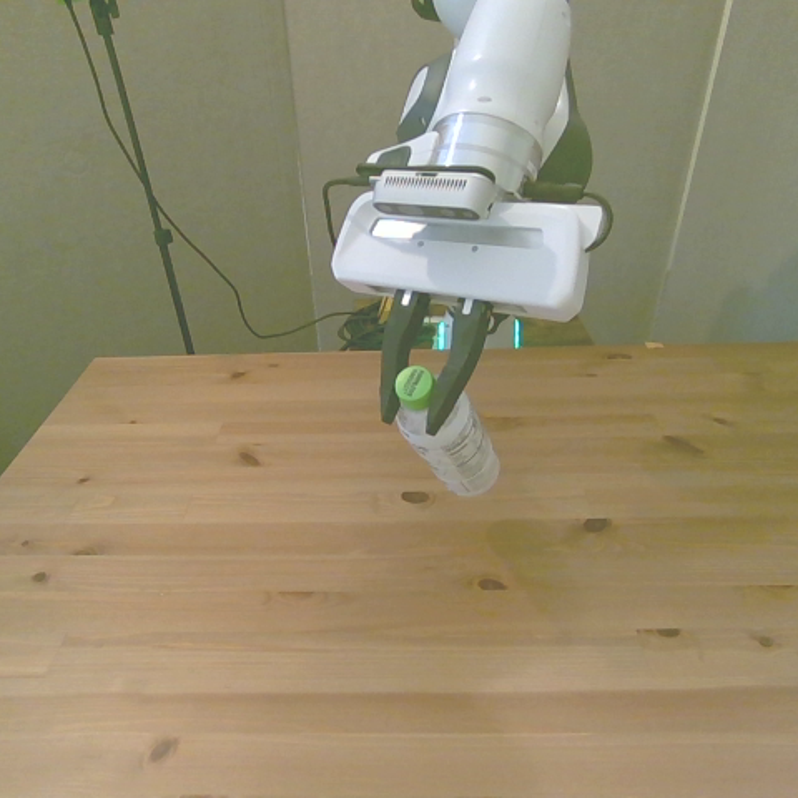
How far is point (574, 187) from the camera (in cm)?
57.4
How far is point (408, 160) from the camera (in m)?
0.487
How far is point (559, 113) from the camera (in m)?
0.608
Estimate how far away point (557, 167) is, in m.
0.565
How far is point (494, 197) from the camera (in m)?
0.468
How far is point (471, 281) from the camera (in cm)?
46.0
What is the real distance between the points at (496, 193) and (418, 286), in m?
0.086
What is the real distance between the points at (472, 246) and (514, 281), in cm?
4.4
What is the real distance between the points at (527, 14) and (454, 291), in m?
0.207
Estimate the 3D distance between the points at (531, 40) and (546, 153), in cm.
11.1
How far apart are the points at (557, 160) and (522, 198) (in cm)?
12.1
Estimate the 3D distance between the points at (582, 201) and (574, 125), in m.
0.188
